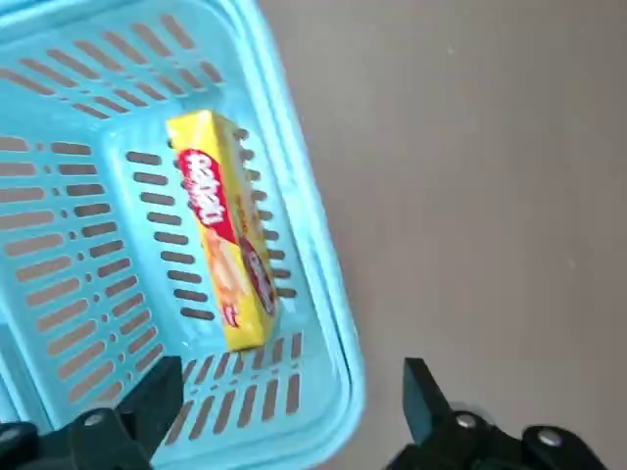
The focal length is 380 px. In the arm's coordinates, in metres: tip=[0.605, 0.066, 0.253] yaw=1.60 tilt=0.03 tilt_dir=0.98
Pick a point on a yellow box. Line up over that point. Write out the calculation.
Yellow box: pixel (206, 142)
Spot straight below the gripper: (306, 254)
Gap right in the picture ≈ -0.077 m
Gap up in the picture ≈ 0.106 m
Picture right, in the arm's axes = (cos(yaw), sin(yaw)) = (cos(1.60), sin(1.60)) = (-0.029, 1.000)
Picture up, in the arm's axes = (-sin(yaw), cos(yaw)) = (-1.000, -0.029)
Move = gap right · picture right + gap up · picture up = -0.077 · (-0.029, 1.000) + 0.106 · (-1.000, -0.029) = (-0.104, -0.080) m
Goal = tip + move = (0.605, 0.066) + (-0.104, -0.080) = (0.501, -0.014) m
Length of the move = √((-0.104)² + (-0.080)²) = 0.131 m
Lined up already (within 0.02 m)? 0.131 ≥ 0.02, so no
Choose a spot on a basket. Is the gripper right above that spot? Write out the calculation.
Basket: pixel (105, 291)
Spot straight below the gripper: (306, 254)
Gap right in the picture ≈ -0.181 m
Gap up in the picture ≈ -0.021 m
Picture right, in the arm's axes = (cos(yaw), sin(yaw)) = (cos(1.60), sin(1.60)) = (-0.029, 1.000)
Picture up, in the arm's axes = (-sin(yaw), cos(yaw)) = (-1.000, -0.029)
Move = gap right · picture right + gap up · picture up = -0.181 · (-0.029, 1.000) + (-0.021) · (-1.000, -0.029) = (0.026, -0.180) m
Goal = tip + move = (0.605, 0.066) + (0.026, -0.180) = (0.631, -0.114) m
Length of the move = √(0.026² + (-0.180)²) = 0.182 m
Lined up (within 0.02 m)? 0.182 ≥ 0.02, so no
